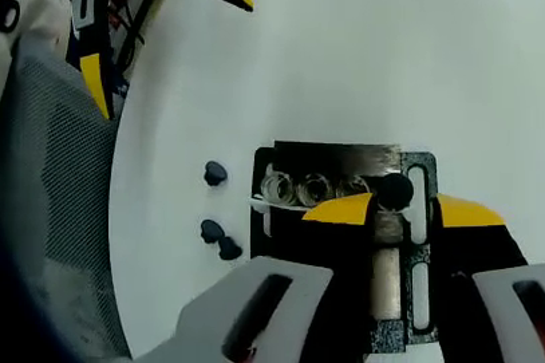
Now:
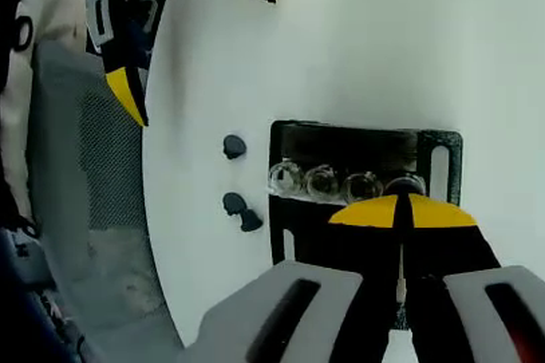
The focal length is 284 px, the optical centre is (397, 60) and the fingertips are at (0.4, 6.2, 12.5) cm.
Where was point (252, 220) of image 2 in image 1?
[230, 247]
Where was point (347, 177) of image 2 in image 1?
[339, 184]
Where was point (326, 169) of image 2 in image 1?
[317, 176]
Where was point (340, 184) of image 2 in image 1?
[334, 189]
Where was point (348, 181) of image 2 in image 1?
[339, 186]
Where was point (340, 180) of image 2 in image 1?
[334, 186]
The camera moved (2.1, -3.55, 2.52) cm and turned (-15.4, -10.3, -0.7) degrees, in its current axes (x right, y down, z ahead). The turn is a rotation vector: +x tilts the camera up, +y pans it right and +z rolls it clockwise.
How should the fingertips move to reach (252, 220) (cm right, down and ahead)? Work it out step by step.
Match in image 1: (230, 247)
Lens distortion: too large to triangulate
Depth by eye ≈ 17.2 cm
Right of the camera ≈ -11.2 cm
Down from the camera ≈ 12.4 cm
Offset = (right, down, depth) - fingertips = (-11.2, 12.4, 17.2) - (0.4, 6.2, 12.5) = (-11.6, 6.2, 4.7) cm
If I closed now, would that point be between the fingertips? no
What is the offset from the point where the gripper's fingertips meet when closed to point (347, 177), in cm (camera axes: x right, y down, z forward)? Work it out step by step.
Match in image 1: (339, 184)
Lens distortion: noticeable, but triangulation still works here
With the camera's turn undone = (339, 184) rotated by (15.4, 10.3, 0.7) degrees = (392, 99)
Disparity in y = 99 - 177 = -78 px
Pixels from centre = 99 - 60 = 39 px
Depth = (focal length * move down - pixels from centre * move ahead) / disparity = (284 * (-3.55) - 39 * 2.52) / (-78) = (-1008.2 - 98.28) / (-78) = -1106.48 / (-78) = 14.2 cm
Right of the camera ≈ -2.7 cm
Down from the camera ≈ 6.3 cm
Offset = (right, down, depth) - fingertips = (-2.7, 6.3, 14.2) - (0.4, 6.2, 12.5) = (-3.1, 0.1, 1.7) cm
If I closed now, would that point be between the fingertips? no
